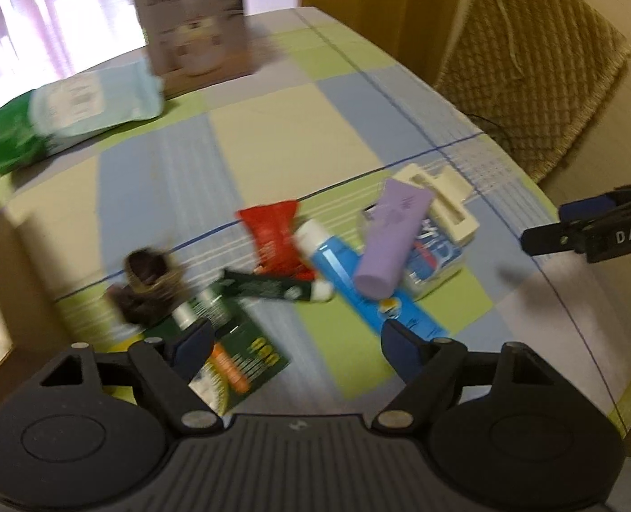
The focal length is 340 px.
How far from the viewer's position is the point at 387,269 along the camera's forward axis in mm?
206

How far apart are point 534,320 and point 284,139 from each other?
0.307 metres

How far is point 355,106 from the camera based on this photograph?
38.0cm

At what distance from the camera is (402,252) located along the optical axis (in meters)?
0.221

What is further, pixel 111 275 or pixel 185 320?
pixel 111 275

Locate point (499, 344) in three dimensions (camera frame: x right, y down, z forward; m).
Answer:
(0.153, 0.074, 0.240)

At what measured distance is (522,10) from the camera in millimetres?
497

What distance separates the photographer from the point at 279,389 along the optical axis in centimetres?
22.0

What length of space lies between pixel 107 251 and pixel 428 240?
0.915ft

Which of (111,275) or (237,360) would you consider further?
(111,275)

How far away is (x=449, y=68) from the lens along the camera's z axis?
777 millimetres

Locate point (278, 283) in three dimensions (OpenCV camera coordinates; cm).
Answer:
(-2.7, 2.0, 24.3)

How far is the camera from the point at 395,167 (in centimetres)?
33.0

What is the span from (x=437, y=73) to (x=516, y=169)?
724 mm

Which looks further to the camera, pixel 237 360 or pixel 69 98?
pixel 69 98

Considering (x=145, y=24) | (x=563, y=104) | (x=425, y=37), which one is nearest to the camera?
(x=145, y=24)

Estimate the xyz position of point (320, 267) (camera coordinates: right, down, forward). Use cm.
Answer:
(0.4, 0.8, 25.0)

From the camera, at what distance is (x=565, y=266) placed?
27.9cm

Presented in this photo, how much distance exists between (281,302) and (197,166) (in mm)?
171

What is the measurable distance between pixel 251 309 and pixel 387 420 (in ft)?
0.648

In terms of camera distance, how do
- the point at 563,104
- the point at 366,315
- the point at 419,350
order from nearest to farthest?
the point at 419,350
the point at 366,315
the point at 563,104

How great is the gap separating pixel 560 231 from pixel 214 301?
0.781 feet

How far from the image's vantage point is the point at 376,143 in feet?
1.142
